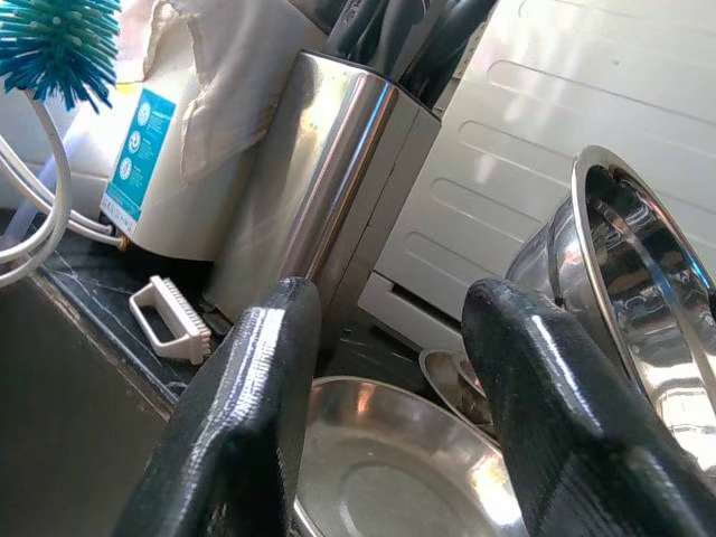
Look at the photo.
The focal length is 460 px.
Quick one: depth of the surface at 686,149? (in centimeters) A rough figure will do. The surface at 686,149 has a depth from the camera of 47 cm.
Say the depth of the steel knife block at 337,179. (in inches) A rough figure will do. From the lens, the steel knife block at 337,179 is about 13 in away.
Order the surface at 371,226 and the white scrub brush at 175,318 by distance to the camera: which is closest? Of the surface at 371,226 and the white scrub brush at 175,318, the one in front from the camera's view is the white scrub brush at 175,318.
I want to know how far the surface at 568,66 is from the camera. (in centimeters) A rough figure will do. The camera sees the surface at 568,66 at a depth of 53 cm.
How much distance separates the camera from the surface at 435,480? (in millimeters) The camera sees the surface at 435,480 at a depth of 300 mm.
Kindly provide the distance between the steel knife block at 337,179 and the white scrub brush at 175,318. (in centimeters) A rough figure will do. As the crow flies, the steel knife block at 337,179 to the white scrub brush at 175,318 is 15 cm.
